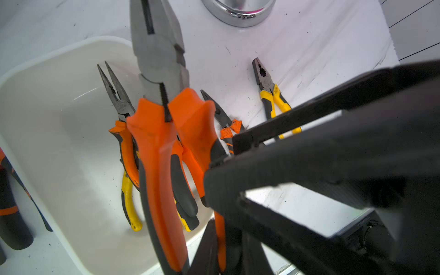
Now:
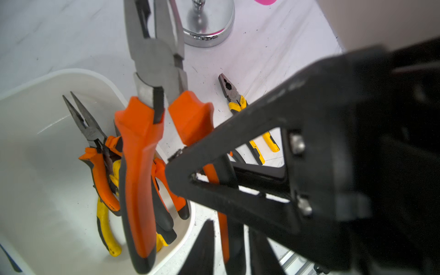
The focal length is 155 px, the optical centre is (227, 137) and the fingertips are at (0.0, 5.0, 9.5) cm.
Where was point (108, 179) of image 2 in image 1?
[134, 155]
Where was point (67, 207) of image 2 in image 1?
[95, 177]
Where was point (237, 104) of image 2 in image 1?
[270, 93]
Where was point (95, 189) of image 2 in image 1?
[122, 163]
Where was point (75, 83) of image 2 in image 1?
[110, 52]
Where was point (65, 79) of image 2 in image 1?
[101, 46]
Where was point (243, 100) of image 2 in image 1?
[276, 89]
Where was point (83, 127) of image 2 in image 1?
[115, 100]
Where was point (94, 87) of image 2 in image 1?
[128, 58]
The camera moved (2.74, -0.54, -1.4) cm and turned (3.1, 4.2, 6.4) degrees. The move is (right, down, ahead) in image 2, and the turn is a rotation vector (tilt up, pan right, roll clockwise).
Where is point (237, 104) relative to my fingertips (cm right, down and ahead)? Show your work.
Same point in image 1: (270, 93)
Lens distortion: small
Corrected for the turn = (270, 93) rotated by (-3.1, -4.2, -6.4) degrees = (253, 99)
Shift in x = 253 - 237 = 16 px
Pixels from centre = 253 - 227 = 26 px
Depth = (focal length * move right - pixels from centre * move ahead) / shift = (155 * 2.74 - 26 * (-1.4)) / 16 = (424.7 - (-36.4)) / 16 = 461.1 / 16 = 28.8 cm
Right of the camera ~ 1.9 cm
Down from the camera ~ -5.9 cm
From the fingertips = (right, down, depth) - fingertips = (1.9, -5.9, 28.8) - (0.0, 5.0, 9.5) = (1.9, -10.9, 19.3) cm
If I closed now, would that point be between the fingertips? no
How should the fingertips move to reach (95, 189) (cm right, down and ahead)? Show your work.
Same point in image 1: (122, 163)
Lens distortion: small
Corrected for the turn = (122, 163) rotated by (-3.1, -4.2, -6.4) degrees = (107, 186)
Shift in x = 107 - 95 = 12 px
Pixels from centre = 107 - 227 = -120 px
Depth = (focal length * move right - pixels from centre * move ahead) / shift = (155 * 2.74 - (-120) * (-1.4)) / 12 = (424.7 - 168) / 12 = 256.7 / 12 = 21.4 cm
Right of the camera ~ -18.4 cm
Down from the camera ~ 6.7 cm
From the fingertips = (right, down, depth) - fingertips = (-18.4, 6.7, 21.4) - (0.0, 5.0, 9.5) = (-18.4, 1.7, 11.9) cm
If I closed now, would that point be between the fingertips? no
